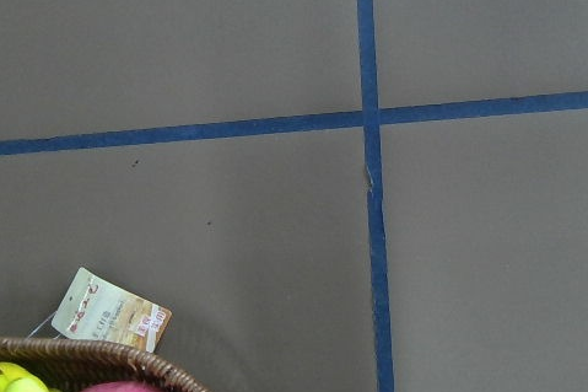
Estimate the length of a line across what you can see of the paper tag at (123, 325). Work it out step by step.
Real size: about 7.1 cm
Edges: (64, 297), (156, 341)
Apparent size = sqrt((156 - 64)^2 + (341 - 297)^2) = 102 px
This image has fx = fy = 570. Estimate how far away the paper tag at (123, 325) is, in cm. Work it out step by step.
Depth = focal length * real size / apparent size = 570 * 7.1 / 102 = 39.7 cm
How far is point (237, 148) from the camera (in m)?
0.369
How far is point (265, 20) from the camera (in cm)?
36.8
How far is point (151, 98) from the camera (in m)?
0.379
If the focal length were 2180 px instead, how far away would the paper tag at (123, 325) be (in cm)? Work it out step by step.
Depth = focal length * real size / apparent size = 2180 * 7.1 / 102 = 151.7 cm
